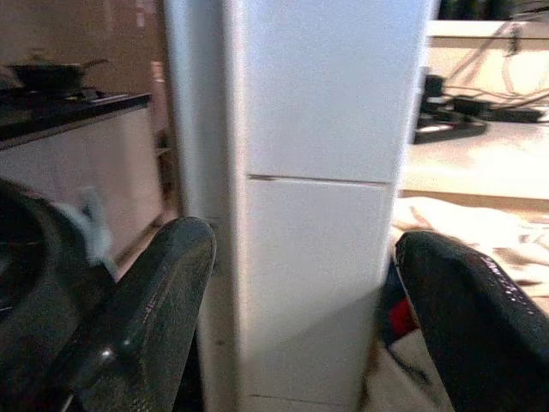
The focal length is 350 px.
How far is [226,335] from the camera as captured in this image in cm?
39.1

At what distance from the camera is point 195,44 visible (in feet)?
0.826

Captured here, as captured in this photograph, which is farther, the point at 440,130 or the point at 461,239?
the point at 440,130

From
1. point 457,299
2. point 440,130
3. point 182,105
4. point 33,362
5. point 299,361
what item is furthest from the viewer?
point 440,130

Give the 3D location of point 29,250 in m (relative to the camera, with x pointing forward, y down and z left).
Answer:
(0.212, 0.026, 0.153)

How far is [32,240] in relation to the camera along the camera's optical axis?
0.706 feet

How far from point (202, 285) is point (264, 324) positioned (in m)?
0.310

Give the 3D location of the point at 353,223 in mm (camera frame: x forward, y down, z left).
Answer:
(320, 15, -70)

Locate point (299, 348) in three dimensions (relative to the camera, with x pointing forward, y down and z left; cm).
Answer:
(39.7, 16.0, -2.5)

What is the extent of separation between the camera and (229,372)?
1.395 ft

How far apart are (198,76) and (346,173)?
0.142 meters

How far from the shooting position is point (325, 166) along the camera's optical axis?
0.297 m

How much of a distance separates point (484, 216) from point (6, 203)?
18.46 inches

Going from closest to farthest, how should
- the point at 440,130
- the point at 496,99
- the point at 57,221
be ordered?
the point at 57,221, the point at 440,130, the point at 496,99

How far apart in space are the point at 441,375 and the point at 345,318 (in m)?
0.303

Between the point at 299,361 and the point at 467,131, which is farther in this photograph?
the point at 467,131

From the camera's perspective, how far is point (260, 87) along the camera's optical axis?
27.1 centimetres

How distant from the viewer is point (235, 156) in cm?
29.1

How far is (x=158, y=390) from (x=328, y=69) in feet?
0.815

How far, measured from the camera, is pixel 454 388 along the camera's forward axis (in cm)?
7.5

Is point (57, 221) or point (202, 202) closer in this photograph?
point (57, 221)

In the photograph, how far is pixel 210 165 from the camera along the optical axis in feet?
0.969

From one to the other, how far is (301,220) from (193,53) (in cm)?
16.6
